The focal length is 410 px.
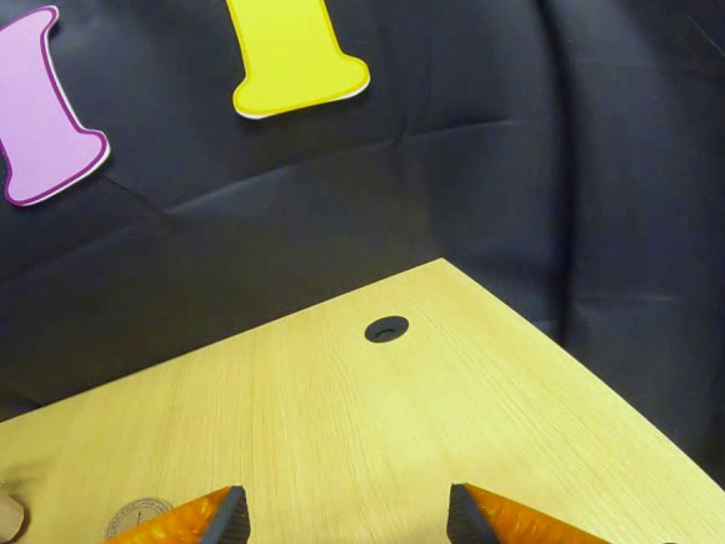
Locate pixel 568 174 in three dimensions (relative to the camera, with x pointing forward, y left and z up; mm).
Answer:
(546, -316, 177)

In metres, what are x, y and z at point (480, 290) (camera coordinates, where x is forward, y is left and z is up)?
(0.507, -0.154, -0.025)

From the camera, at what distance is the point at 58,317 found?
45.6cm

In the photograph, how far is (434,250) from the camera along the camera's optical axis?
62.3cm

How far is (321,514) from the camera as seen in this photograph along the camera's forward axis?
0.810 feet

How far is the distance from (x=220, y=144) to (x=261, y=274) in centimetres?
21.1

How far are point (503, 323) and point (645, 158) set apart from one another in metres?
0.349

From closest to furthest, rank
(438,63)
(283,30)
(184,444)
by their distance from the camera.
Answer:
(184,444)
(283,30)
(438,63)

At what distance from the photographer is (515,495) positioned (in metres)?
0.222

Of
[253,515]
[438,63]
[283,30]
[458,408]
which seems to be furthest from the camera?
[438,63]

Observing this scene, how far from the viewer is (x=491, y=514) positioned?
105 mm

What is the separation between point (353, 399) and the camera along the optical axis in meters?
0.370

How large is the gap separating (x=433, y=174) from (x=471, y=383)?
345mm

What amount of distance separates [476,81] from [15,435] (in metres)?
0.970

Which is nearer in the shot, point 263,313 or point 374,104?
point 374,104

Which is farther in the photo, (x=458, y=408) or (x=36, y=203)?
(x=36, y=203)

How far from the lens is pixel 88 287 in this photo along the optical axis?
1.500ft

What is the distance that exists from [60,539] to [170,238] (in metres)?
0.438

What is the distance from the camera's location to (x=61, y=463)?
0.354m

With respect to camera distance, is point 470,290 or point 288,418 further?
point 470,290

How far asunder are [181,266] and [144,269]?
5.3 centimetres

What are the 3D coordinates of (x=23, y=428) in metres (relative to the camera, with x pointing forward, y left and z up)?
(0.452, 0.581, -0.284)

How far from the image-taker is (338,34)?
424 millimetres
